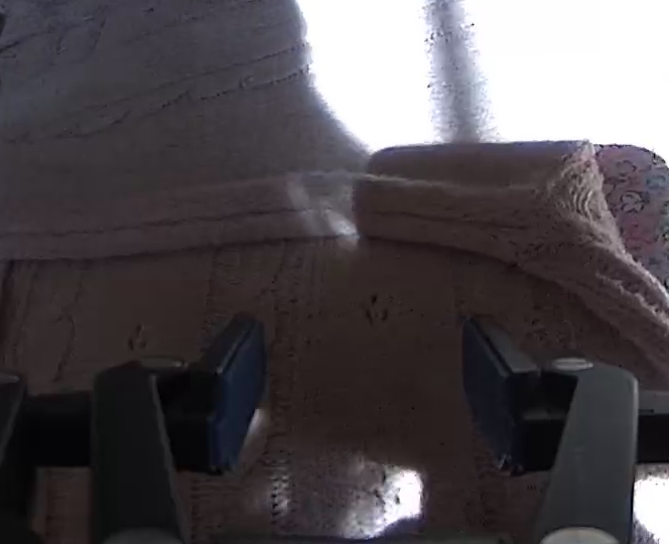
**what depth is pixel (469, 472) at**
16.3 centimeters

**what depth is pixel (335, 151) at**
23.8 centimeters

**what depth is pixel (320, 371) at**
19.2 centimeters

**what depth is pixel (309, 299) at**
20.6 centimeters

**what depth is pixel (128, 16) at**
34.6 centimeters

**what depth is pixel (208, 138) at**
26.2 centimeters

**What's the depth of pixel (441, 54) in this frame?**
25.4 centimeters

